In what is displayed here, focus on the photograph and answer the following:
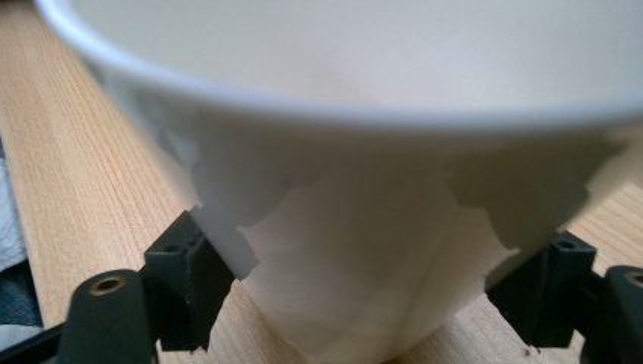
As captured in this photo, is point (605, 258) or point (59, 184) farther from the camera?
point (59, 184)

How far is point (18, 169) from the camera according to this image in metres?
0.152

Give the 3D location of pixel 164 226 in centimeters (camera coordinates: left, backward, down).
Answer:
(6.3, -13.3, 1.8)

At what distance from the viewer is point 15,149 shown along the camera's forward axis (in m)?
0.160

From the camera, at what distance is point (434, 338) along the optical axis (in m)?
0.105

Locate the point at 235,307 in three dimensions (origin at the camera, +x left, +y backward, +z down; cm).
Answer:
(2.9, -11.3, 4.3)

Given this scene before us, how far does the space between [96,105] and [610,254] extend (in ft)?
0.806

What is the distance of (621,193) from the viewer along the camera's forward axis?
137mm

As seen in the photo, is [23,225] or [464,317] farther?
[23,225]

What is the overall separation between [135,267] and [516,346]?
0.132 m

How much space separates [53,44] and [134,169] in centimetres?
13.9

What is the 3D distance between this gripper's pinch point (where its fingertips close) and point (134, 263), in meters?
0.083

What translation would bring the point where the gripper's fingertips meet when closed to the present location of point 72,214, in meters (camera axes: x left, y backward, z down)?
(0.113, -0.025, 0.007)

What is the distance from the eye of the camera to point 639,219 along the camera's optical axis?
130 mm

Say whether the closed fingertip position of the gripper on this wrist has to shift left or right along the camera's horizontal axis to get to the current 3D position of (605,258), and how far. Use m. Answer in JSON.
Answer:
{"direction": "right", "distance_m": 0.096}

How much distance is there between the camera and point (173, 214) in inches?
5.36

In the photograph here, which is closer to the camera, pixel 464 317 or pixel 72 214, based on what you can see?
pixel 464 317

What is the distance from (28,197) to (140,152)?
48 millimetres

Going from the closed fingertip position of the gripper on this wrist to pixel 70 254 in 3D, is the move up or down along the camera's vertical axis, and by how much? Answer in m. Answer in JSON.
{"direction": "down", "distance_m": 0.021}

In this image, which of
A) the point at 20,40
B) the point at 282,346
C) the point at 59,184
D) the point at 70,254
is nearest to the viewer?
the point at 282,346

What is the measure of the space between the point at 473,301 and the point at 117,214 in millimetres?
142

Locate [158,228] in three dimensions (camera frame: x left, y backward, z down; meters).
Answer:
(0.065, -0.132, 0.019)

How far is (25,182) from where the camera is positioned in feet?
0.484

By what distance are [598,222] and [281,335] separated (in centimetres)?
12.8

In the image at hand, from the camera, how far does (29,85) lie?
0.189 meters

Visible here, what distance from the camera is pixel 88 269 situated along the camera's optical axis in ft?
0.401

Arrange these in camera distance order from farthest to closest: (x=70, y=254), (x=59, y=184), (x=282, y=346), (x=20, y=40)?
(x=20, y=40), (x=59, y=184), (x=70, y=254), (x=282, y=346)
